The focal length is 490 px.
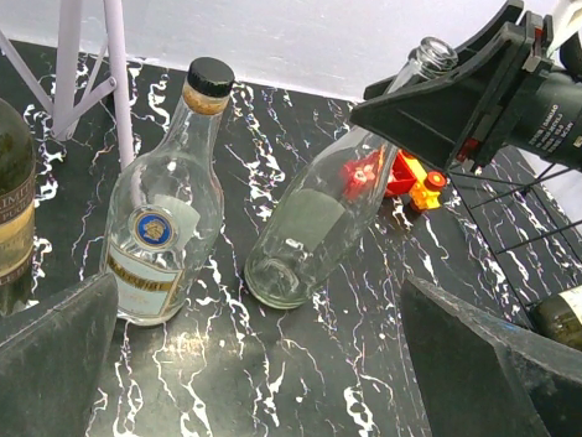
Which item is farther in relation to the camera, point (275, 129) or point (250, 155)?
point (275, 129)

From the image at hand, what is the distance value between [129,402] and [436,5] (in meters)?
0.72

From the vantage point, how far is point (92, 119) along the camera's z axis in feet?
1.92

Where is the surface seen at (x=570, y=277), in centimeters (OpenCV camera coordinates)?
(43.3, 9.2, 76.9)

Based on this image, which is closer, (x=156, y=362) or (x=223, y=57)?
(x=156, y=362)

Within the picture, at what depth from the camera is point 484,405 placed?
9.7 centimetres

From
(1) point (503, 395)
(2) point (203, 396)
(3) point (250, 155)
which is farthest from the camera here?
(3) point (250, 155)

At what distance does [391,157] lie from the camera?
40.3 centimetres

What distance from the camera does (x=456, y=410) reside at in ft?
0.36

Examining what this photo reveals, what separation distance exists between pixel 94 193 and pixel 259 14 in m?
0.37

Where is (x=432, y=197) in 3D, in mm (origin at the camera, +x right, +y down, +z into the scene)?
(198, -29, 691)

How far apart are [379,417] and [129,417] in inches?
9.47

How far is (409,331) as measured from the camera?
0.14 m

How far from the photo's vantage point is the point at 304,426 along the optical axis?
0.44m

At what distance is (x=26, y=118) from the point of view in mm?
544

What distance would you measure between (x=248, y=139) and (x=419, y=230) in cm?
27.4

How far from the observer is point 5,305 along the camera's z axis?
14.26 inches

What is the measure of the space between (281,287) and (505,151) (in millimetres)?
668

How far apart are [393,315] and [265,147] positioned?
284 mm

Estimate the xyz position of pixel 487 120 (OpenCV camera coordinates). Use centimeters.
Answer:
(12.8, -6.4, 32.4)

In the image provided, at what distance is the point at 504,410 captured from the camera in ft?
0.29

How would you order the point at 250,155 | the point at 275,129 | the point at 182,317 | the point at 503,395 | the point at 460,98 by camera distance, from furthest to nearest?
the point at 275,129
the point at 250,155
the point at 182,317
the point at 460,98
the point at 503,395

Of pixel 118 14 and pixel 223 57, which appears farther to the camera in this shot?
pixel 223 57
